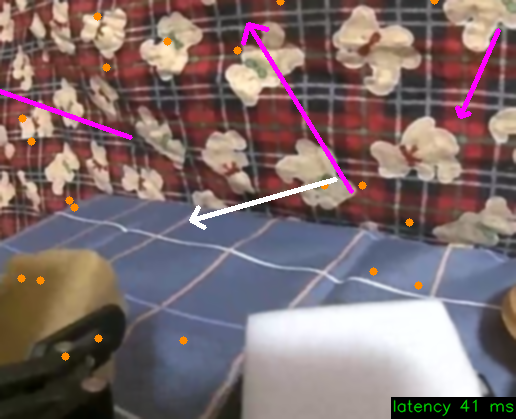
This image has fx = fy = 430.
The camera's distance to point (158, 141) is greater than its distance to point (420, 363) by 40.1 centimeters.
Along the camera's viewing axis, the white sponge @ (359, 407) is 8.6 centimeters out.
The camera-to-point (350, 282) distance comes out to 32.2 centimeters.
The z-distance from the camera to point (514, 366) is 21.5 centimeters.
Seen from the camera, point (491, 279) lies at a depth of 30.8 centimeters.
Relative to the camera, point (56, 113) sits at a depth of 60.0 centimeters.
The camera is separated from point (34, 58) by 58.9 centimeters.
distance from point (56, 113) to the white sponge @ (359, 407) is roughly 64.4 centimeters
